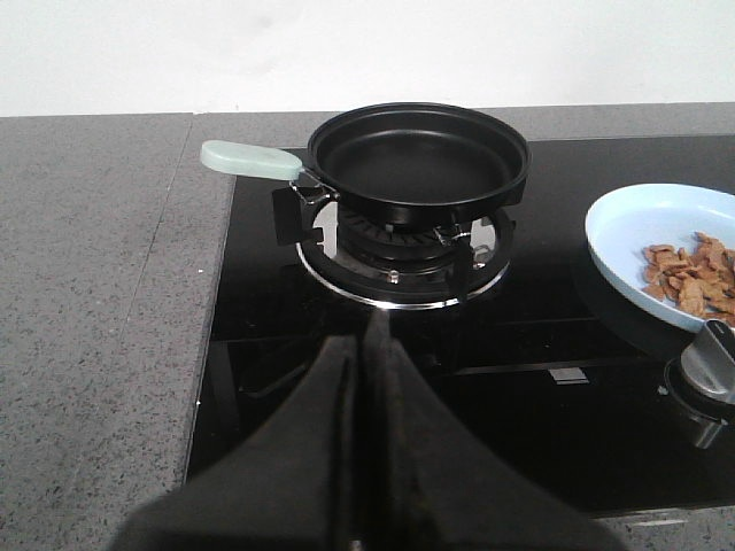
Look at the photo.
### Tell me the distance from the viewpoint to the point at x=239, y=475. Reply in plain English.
Around 66 millimetres.

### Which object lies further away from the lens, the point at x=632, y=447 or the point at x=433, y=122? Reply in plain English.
The point at x=433, y=122 is farther.

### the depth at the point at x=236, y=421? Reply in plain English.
Looks like 329 millimetres.

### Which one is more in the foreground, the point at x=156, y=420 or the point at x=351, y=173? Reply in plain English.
The point at x=156, y=420 is nearer.

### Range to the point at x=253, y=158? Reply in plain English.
Approximately 349 millimetres.

